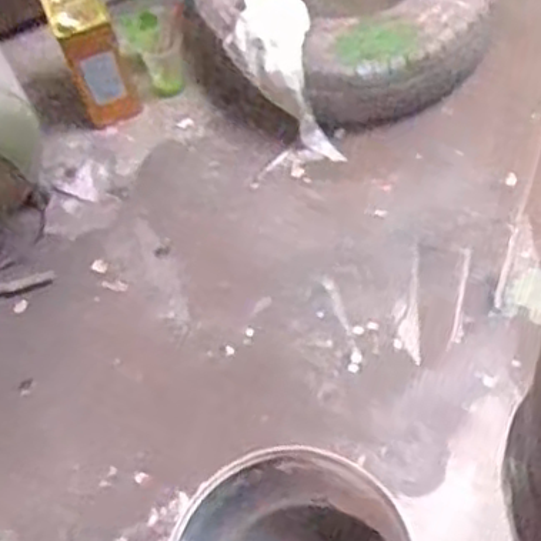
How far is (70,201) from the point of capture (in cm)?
172.6

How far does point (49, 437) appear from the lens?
1482 mm

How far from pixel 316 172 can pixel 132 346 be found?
1.577 ft

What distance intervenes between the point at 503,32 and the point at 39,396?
3.476ft

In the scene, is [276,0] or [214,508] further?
[276,0]

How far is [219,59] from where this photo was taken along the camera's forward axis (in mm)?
1822

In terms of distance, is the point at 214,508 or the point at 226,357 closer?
the point at 214,508

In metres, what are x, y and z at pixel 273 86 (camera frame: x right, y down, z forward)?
(0.005, -0.342, 1.678)

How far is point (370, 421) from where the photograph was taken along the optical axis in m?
1.442

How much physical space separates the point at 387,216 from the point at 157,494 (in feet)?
2.114

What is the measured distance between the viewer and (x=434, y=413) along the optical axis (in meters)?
1.438

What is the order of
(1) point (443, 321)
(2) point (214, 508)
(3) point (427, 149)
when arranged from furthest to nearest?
(3) point (427, 149), (1) point (443, 321), (2) point (214, 508)

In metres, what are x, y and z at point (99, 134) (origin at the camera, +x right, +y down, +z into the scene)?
(-0.334, -0.265, 1.783)

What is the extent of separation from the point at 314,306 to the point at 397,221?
232mm

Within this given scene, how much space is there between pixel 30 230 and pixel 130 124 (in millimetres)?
309

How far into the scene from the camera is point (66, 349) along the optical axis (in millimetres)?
1568

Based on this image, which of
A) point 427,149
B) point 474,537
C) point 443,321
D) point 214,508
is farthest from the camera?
point 427,149

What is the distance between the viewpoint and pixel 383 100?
1686mm

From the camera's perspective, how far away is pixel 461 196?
1.630 metres

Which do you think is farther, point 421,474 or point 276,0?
point 276,0

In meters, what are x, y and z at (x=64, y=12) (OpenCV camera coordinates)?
(-0.386, -0.486, 1.712)

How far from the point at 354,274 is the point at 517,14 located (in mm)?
578

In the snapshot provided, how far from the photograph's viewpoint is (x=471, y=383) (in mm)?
1446
